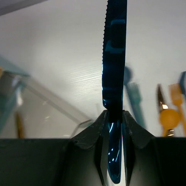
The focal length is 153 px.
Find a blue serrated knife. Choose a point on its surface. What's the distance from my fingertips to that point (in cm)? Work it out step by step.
Where the fingertips would meet: pixel (115, 113), depth ≈ 14.9 cm
Blue serrated knife: pixel (115, 57), depth ≈ 12.9 cm
Ahead = object depth - fingertip depth = 12.9 - 14.9 = -2.0 cm
Right of the fingertips ≈ 0.0 cm
Down from the fingertips ≈ -5.0 cm
Straight-line distance = √(ahead² + right² + down²) = √((-2.0)² + 0.0² + (-5.0)²) = 5.4 cm
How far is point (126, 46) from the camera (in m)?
0.364
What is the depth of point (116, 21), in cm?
12.6
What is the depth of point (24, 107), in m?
0.419
